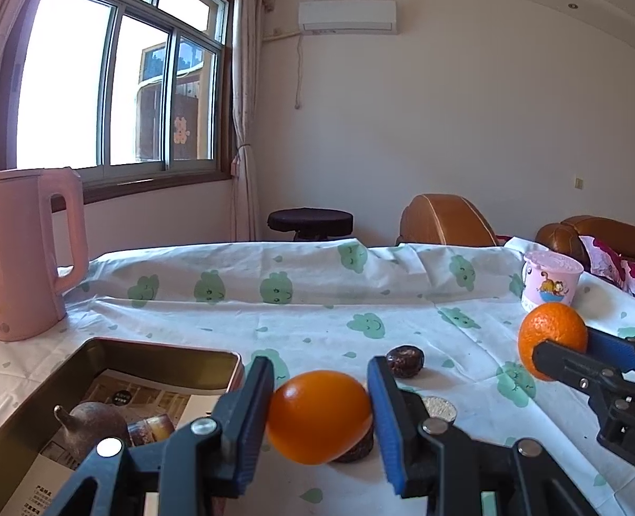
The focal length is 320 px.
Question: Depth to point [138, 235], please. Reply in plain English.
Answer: Approximately 142.3 cm.

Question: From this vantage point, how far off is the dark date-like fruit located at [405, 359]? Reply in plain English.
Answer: I'd estimate 26.9 cm.

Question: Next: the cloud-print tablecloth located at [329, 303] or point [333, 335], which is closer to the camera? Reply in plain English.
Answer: Point [333, 335], it seems.

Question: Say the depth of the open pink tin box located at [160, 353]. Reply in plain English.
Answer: Its depth is about 23.1 cm.

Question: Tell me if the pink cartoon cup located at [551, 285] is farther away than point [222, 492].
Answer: Yes.

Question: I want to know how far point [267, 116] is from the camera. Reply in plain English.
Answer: I'd estimate 247.5 cm.

